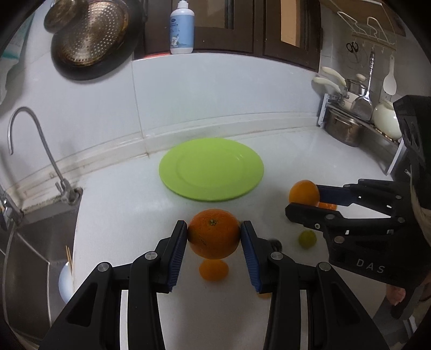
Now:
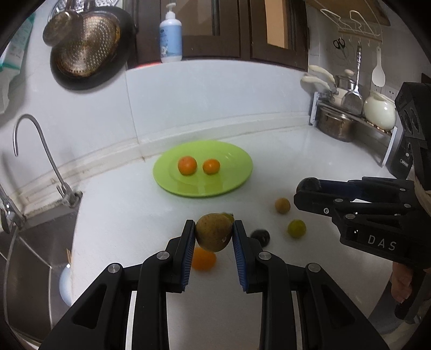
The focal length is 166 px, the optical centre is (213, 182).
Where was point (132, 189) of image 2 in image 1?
[136, 187]
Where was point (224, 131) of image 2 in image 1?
[233, 129]
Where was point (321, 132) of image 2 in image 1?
[328, 135]
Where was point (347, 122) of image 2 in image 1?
[355, 126]
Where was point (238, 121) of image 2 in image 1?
[247, 119]
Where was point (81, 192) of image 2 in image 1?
[81, 189]
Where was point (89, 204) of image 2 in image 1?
[89, 203]
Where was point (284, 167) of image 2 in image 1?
[294, 170]
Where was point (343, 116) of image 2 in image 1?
[351, 120]
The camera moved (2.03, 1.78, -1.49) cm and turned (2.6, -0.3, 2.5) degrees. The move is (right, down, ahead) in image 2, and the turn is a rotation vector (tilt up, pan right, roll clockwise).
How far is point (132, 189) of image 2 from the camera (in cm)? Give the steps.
Same point in image 1: (136, 187)
Lens distortion: too large to triangulate
Depth ≈ 33.2 cm
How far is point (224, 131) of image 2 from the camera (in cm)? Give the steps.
Same point in image 1: (233, 129)
Lens distortion: small
Corrected for the turn = (233, 129) rotated by (-2.6, 0.3, -2.5) degrees = (231, 136)
Parallax in x = 231 - 224 = 7 px, too small to triangulate
Depth ≈ 50.1 cm
